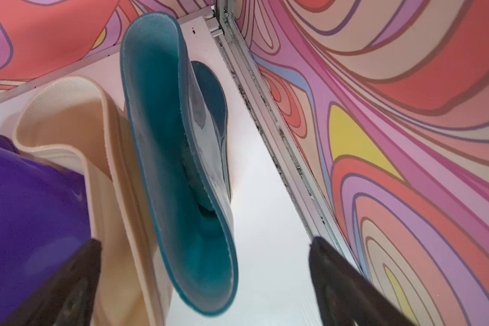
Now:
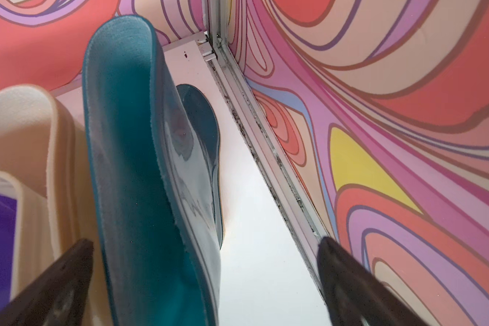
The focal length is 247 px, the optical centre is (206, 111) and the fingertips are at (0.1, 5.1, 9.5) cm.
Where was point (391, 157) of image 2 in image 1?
[382, 134]
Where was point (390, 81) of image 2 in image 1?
[384, 68]
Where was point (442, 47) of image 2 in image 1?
[429, 43]
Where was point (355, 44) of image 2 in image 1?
[356, 32]
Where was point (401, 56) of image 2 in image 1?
[395, 47]
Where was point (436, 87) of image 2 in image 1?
[422, 77]
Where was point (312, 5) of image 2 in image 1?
out of view
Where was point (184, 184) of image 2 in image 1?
[204, 158]
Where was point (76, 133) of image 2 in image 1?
[119, 116]
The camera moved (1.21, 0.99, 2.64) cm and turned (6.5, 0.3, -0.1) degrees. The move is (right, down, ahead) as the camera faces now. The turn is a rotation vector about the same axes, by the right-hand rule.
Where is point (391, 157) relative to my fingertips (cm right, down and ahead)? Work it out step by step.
In image 1: (382, 134)
Lens distortion: small
With the camera's turn undone = (382, 134) rotated by (-6.5, -0.3, 0.1) degrees = (383, 163)
Parallax in x = 383 - 391 = -8 px, too small to triangulate
Depth ≈ 18.8 cm
Right of the camera ≈ 14.2 cm
Down from the camera ≈ 3.3 cm
From the fingertips = (right, down, depth) - fingertips = (14.2, 3.3, 18.8) - (0.1, 5.1, 9.5) = (14.1, -1.8, 9.3) cm
Between the fingers? no
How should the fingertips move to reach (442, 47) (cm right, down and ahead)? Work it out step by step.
In image 1: (429, 43)
Lens distortion: small
With the camera's turn undone = (429, 43) rotated by (-6.5, -0.3, 0.1) degrees = (421, 73)
Parallax in y = 73 - 47 = 26 px
Pixels from centre = 73 - 111 = -38 px
Depth = (focal length × move down - pixels from centre × move ahead) / parallax = (247 × 0.99 - (-38) × 2.64) / 26 = (244.53 - (-100.32)) / 26 = 344.85 / 26 = 13.3 cm
Right of the camera ≈ 12.8 cm
Down from the camera ≈ -3.2 cm
From the fingertips = (right, down, depth) - fingertips = (12.8, -3.2, 13.3) - (0.1, 5.1, 9.5) = (12.7, -8.3, 3.8) cm
Between the fingers? no
